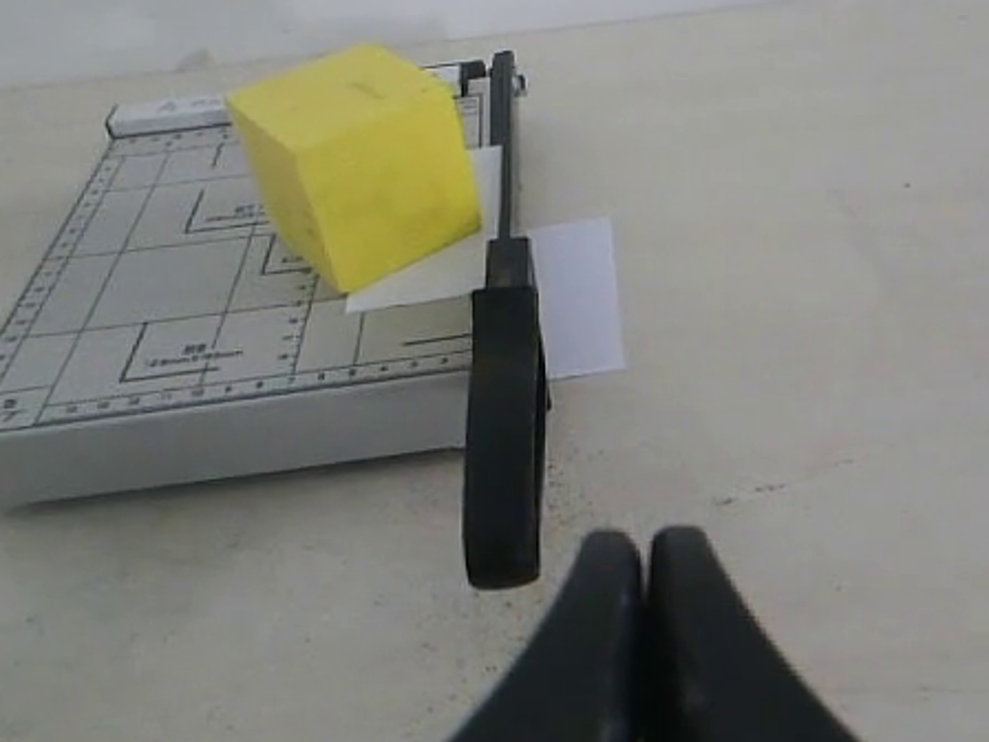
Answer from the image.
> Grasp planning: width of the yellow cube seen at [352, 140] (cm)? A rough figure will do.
8 centimeters.
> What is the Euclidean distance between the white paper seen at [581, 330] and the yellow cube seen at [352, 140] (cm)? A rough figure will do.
12 centimeters.
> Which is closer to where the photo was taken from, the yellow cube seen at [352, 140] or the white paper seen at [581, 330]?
The yellow cube.
